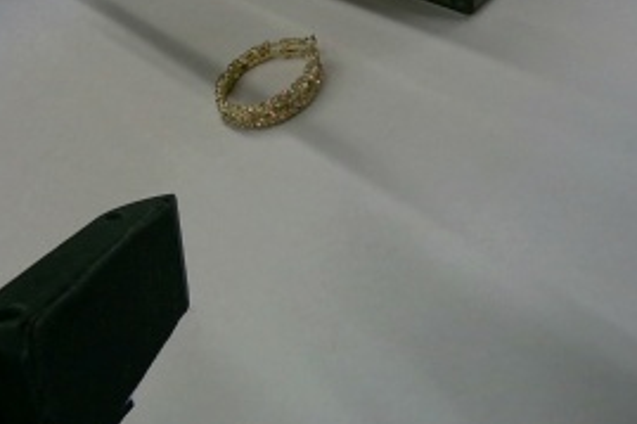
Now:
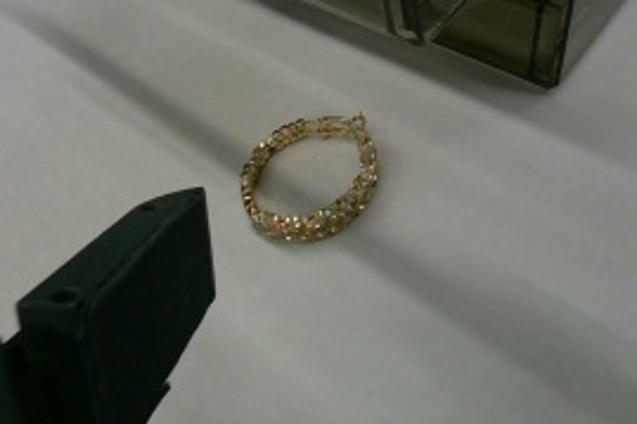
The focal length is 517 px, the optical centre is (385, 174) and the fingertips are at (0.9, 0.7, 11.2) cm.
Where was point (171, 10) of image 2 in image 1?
out of view
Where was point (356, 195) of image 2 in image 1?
[299, 88]
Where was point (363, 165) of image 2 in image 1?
[308, 70]
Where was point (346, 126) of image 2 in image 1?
[302, 46]
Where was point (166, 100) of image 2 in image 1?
[169, 38]
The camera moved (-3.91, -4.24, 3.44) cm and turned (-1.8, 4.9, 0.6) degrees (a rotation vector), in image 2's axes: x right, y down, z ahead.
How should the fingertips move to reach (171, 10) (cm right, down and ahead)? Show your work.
Match in image 1: out of view, so can't triangulate
Estimated depth ≈ 23.1 cm
Right of the camera = (x - centre x) · depth / focal length = (171 - 385) · 23.1 / 517 = -9.6 cm
Down from the camera = (y - centre y) · depth / focal length = (10 - 174) · 23.1 / 517 = -7.3 cm
Offset = (right, down, depth) - fingertips = (-9.6, -7.3, 23.1) - (0.9, 0.7, 11.2) = (-10.5, -8.0, 11.9) cm
Between the fingers? no
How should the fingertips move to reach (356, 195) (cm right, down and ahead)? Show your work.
Match in image 1: (299, 88)
Lens distortion: small
Corrected for the turn = (299, 88) rotated by (1.8, -4.9, -0.6) degrees = (251, 71)
Shift in y = 71 - 195 = -124 px
Pixels from centre = 71 - 174 = -103 px
Depth = (focal length · move down - pixels from centre · move ahead) / shift = (517 · (-4.24) - (-103) · 3.44) / (-124) = (-2192.08 - (-354.32)) / (-124) = -1837.76 / (-124) = 14.8 cm
Right of the camera = (x - centre x) · depth / focal length = (356 - 385) · 14.8 / 517 = -0.8 cm
Down from the camera = (y - centre y) · depth / focal length = (195 - 174) · 14.8 / 517 = 0.6 cm
Offset = (right, down, depth) - fingertips = (-0.8, 0.6, 14.8) - (0.9, 0.7, 11.2) = (-1.7, -0.1, 3.6) cm
Between the fingers? no
